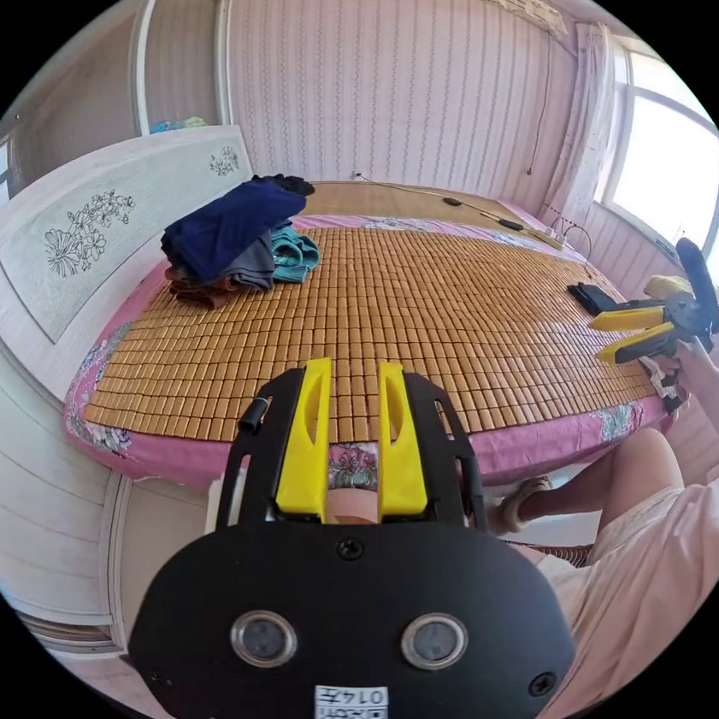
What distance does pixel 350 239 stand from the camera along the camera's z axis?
111.9 centimetres

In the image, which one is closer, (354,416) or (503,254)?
(354,416)

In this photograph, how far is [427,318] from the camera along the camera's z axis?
2.476 ft

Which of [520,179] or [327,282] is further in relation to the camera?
[520,179]

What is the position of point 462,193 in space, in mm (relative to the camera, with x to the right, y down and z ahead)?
(1151, -1862, 2180)

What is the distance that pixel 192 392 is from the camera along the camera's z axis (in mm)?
538

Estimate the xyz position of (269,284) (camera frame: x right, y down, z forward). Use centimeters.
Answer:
(-31.7, -26.6, 79.2)

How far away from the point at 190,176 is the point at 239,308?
140.5 centimetres

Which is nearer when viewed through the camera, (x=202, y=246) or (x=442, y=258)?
(x=202, y=246)

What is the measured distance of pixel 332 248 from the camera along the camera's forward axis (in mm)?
1046

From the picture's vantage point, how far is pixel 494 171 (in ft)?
6.738

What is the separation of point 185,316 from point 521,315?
1258 millimetres

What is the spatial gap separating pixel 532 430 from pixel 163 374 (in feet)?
3.379

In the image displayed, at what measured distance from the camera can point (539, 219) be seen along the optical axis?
2.212 metres

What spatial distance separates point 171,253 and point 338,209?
120.6cm

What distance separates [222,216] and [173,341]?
1.417 feet

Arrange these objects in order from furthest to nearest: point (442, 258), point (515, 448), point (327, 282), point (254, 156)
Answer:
1. point (254, 156)
2. point (442, 258)
3. point (327, 282)
4. point (515, 448)

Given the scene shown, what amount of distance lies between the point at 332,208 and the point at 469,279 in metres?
1.140

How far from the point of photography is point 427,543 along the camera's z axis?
47 mm

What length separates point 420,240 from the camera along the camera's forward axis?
116.8cm

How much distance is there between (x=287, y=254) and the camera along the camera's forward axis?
84.9cm

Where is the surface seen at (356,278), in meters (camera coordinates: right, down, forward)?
(-0.013, -0.307, 0.881)

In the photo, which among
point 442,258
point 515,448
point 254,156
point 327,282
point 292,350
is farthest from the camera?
point 254,156
